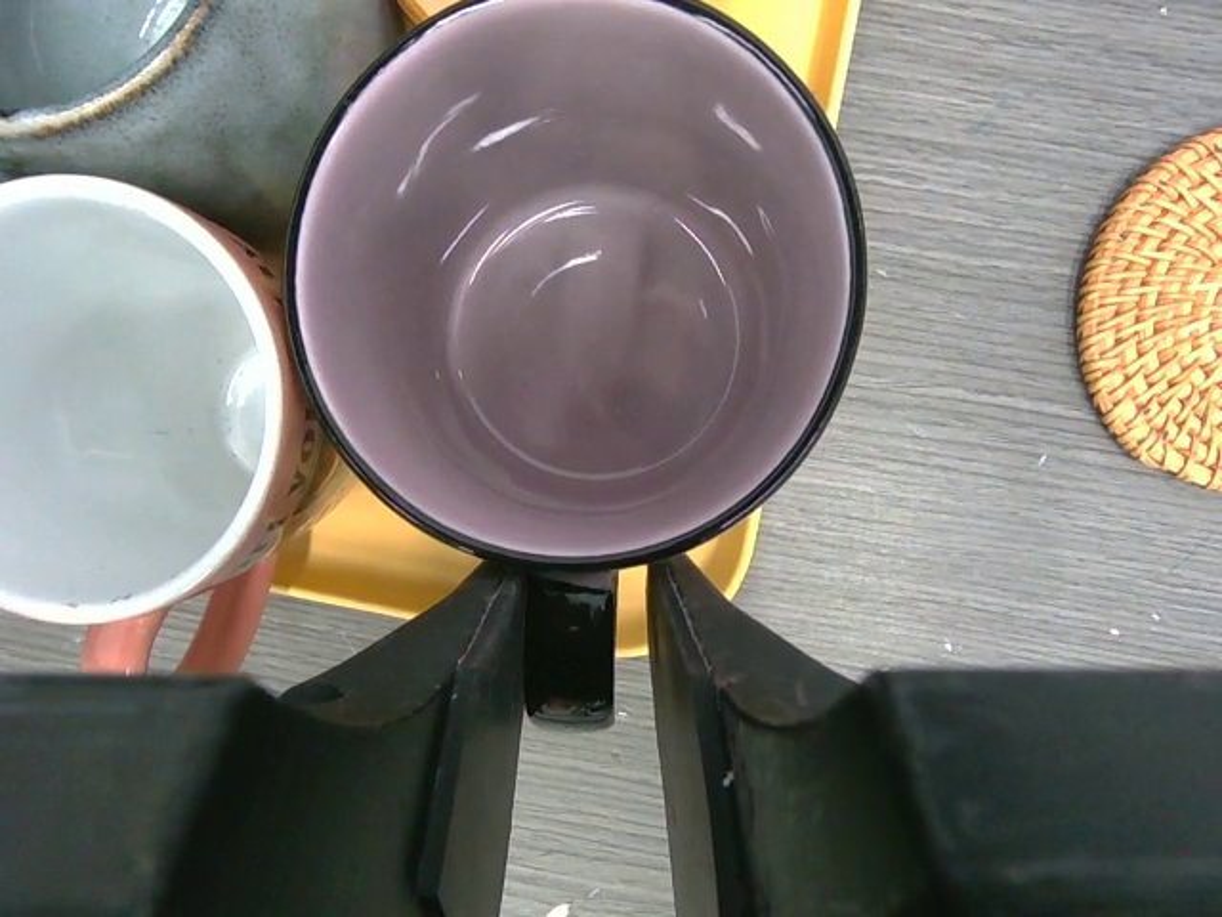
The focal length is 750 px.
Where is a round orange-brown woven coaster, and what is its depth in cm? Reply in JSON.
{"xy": [1152, 281], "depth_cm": 19.0}
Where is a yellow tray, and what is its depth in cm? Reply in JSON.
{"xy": [363, 562], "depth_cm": 20.5}
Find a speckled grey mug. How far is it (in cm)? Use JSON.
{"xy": [193, 100], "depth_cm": 12.1}
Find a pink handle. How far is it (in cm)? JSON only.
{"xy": [117, 648], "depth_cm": 13.4}
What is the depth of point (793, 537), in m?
0.20
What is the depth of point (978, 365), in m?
0.20
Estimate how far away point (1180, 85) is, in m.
0.19
